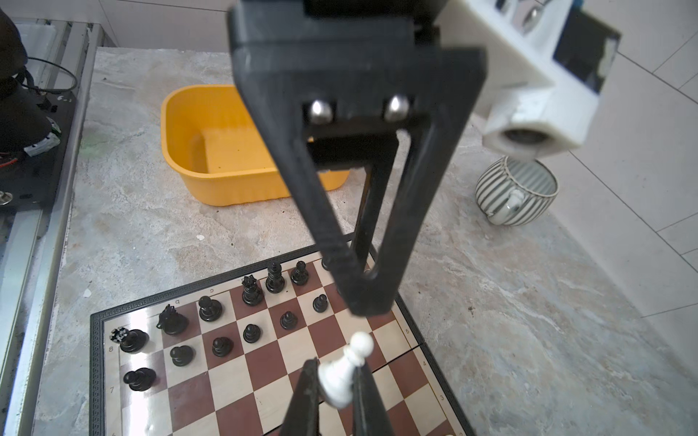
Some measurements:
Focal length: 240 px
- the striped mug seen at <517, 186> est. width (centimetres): 11
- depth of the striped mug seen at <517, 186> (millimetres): 347
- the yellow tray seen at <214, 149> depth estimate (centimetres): 37
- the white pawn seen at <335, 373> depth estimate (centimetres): 8
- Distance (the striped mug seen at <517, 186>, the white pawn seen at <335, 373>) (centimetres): 38
